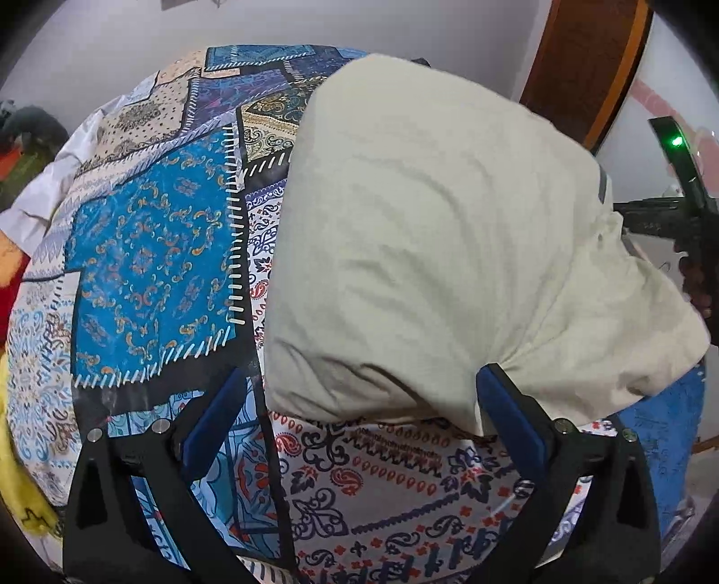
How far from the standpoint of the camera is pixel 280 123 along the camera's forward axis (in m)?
0.26

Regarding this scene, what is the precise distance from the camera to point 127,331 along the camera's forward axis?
190mm

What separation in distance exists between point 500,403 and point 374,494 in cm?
7.0

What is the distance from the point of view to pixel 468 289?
0.353 feet

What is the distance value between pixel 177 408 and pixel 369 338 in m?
0.17

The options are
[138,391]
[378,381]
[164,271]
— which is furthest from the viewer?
[164,271]

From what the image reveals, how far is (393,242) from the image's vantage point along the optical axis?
108 millimetres

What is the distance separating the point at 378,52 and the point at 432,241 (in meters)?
1.63

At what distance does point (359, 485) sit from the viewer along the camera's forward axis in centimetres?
10.5

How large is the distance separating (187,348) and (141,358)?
0.06 m

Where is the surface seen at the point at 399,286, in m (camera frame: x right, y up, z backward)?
(0.015, 0.001, -0.106)

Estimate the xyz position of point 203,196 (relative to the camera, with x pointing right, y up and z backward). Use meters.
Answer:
(-0.163, 0.096, -0.242)

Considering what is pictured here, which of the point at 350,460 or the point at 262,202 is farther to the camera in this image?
the point at 262,202

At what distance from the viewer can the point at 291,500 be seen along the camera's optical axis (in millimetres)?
105

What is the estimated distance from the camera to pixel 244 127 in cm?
26.2

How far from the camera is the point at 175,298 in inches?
8.07

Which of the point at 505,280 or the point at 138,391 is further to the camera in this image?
the point at 138,391
